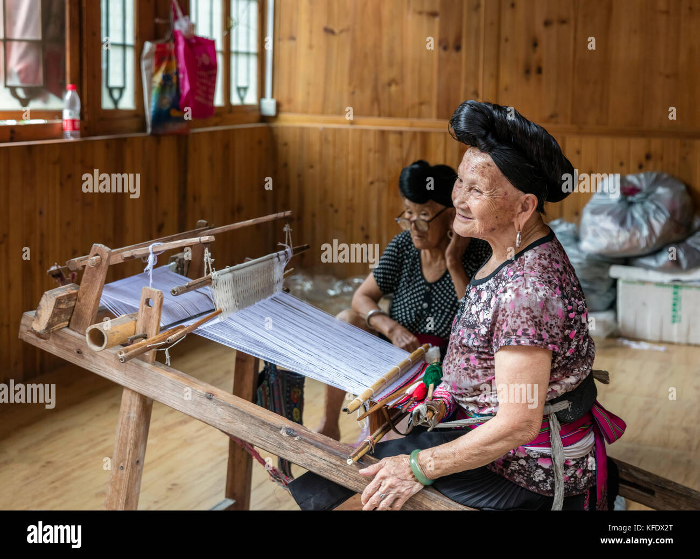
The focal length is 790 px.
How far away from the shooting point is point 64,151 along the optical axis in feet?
11.8

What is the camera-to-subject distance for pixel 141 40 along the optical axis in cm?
416

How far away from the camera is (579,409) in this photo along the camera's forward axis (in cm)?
155

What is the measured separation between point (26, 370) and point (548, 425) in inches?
107

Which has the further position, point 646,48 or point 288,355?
point 646,48

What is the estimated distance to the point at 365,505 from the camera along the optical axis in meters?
1.46

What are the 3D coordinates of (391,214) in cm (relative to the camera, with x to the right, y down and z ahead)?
(29, -45, 549)

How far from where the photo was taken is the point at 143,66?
4.14 metres

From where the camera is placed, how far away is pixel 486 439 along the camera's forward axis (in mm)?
1419

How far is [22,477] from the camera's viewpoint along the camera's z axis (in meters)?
2.67

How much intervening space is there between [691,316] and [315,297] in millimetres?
2264

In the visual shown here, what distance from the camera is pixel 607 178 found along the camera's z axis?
4.87m

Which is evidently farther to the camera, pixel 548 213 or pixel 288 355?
pixel 548 213

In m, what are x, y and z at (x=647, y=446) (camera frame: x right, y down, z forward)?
(1.17, 0.66, 3.11)

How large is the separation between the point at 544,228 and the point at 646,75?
12.5ft

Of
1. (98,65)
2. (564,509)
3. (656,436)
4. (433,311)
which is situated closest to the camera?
(564,509)

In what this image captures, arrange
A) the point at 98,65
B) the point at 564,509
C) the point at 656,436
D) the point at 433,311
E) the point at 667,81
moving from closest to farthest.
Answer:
the point at 564,509 < the point at 433,311 < the point at 656,436 < the point at 98,65 < the point at 667,81

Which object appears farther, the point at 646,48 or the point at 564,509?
the point at 646,48

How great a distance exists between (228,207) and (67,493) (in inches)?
109

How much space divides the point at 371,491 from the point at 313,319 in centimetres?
66

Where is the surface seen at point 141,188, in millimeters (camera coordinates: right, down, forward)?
(-1103, -482, 4191)

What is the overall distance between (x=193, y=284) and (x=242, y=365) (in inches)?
22.3

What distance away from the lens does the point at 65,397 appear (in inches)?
135
